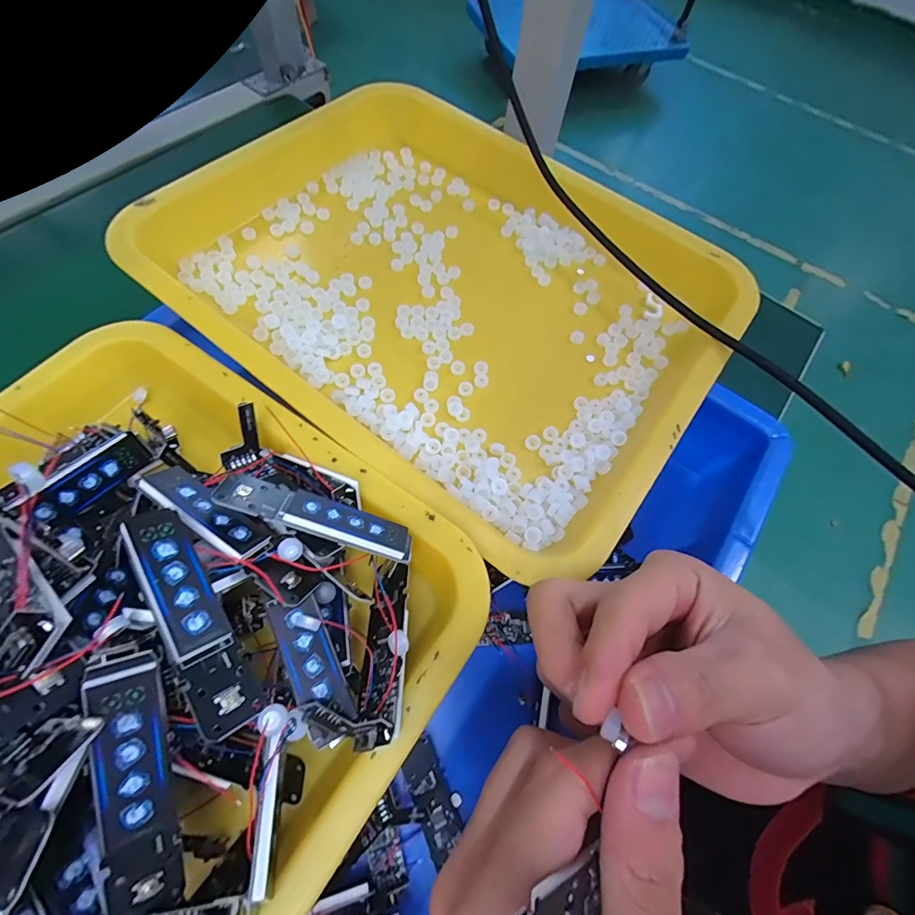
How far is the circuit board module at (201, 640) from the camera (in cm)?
14.5
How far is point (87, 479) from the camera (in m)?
0.183
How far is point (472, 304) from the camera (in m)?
0.254
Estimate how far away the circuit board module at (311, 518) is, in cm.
17.5
